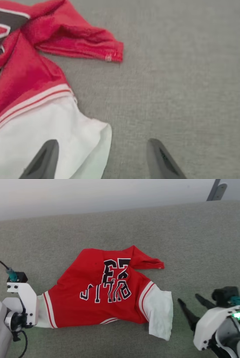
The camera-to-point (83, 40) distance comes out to 23.5 centimetres.
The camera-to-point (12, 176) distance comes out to 13.7 centimetres.
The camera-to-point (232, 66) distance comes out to 22.3 centimetres.
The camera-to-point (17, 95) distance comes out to 19.4 centimetres.
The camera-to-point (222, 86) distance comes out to 21.1 centimetres.
